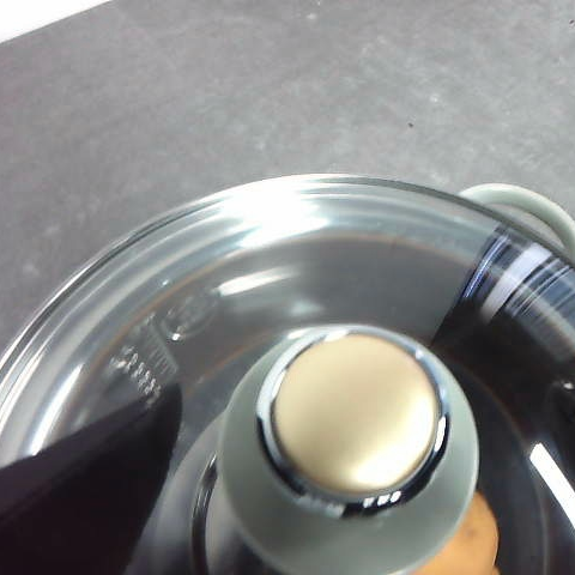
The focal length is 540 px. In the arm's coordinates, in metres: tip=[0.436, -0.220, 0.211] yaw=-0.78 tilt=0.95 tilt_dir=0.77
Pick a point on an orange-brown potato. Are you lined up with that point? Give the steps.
Orange-brown potato: at (468, 554)
Going straight down, the gripper lands at: (366, 398)
Error right in the image ≈ 0.041 m
Error up in the image ≈ -0.020 m
Image right, in the arm's axes = (cos(yaw), sin(yaw)) = (cos(-0.78), sin(-0.78)) = (0.711, -0.703)
Image up, in the arm's axes = (-sin(yaw), cos(yaw)) = (0.703, 0.711)
Move = error right × image right + error up × image up = 0.041 × (0.711, -0.703) + (-0.020) × (0.703, 0.711) = (0.015, -0.043) m
Target = tip + move = (0.436, -0.220) + (0.015, -0.043) = (0.451, -0.263) m
Length of the move = √(0.015² + (-0.043)²) = 0.046 m
Lined up (within 0.02 m)? 0.046 ≥ 0.02, so no
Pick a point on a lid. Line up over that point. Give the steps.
Lid: at (221, 290)
Going straight down, the gripper lands at: (366, 398)
Error right in the image ≈ -0.058 m
Error up in the image ≈ 0.072 m
Image right, in the arm's axes = (cos(yaw), sin(yaw)) = (cos(-0.78), sin(-0.78)) = (0.711, -0.703)
Image up, in the arm's axes = (-sin(yaw), cos(yaw)) = (0.703, 0.711)
Move = error right × image right + error up × image up = -0.058 × (0.711, -0.703) + 0.072 × (0.703, 0.711) = (0.009, 0.092) m
Target = tip + move = (0.436, -0.220) + (0.009, 0.092) = (0.445, -0.128) m
Length of the move = √(0.009² + 0.092²) = 0.092 m
Lined up before the move (within 0.02 m)? 0.092 ≥ 0.02, so no
